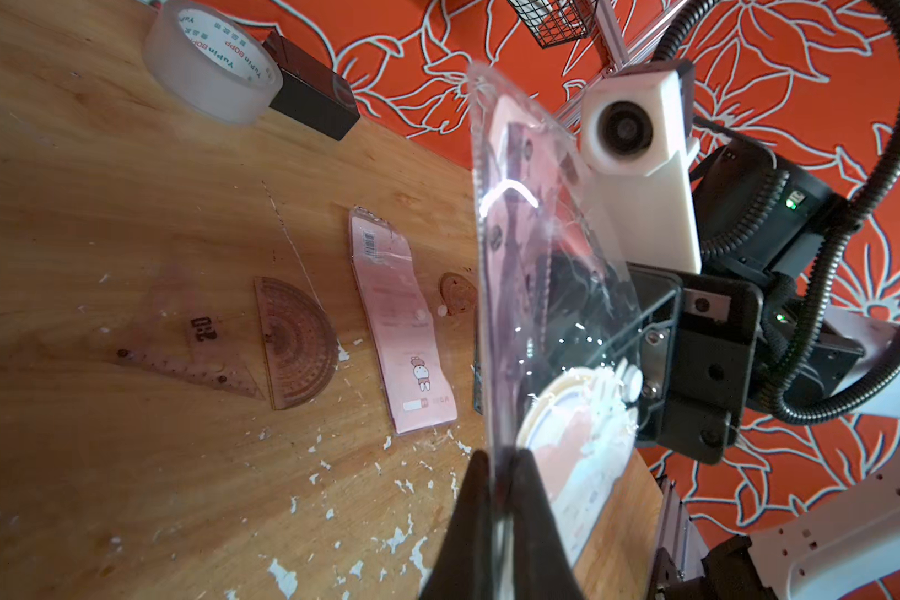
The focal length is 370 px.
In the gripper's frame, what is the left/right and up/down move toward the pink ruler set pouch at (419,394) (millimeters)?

Left: 75 millimeters; down: 171 millimeters

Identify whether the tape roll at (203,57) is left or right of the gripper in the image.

Left

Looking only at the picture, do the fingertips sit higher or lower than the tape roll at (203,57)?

Lower

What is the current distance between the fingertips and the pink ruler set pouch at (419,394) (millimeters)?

267 millimeters

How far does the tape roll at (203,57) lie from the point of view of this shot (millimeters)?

311 millimeters

